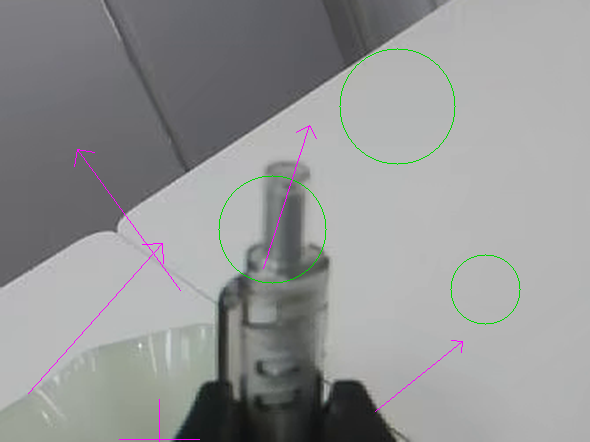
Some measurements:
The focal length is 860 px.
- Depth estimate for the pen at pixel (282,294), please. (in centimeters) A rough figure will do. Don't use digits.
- Ten centimetres.
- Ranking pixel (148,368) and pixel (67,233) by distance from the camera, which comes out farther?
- Pixel (67,233).
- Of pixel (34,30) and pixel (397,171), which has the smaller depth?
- Pixel (397,171).
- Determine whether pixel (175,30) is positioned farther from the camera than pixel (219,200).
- Yes.
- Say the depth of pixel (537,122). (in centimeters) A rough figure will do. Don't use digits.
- Sixty-three centimetres.
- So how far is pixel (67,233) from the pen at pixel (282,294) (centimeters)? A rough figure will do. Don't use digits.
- One hundred twelve centimetres.
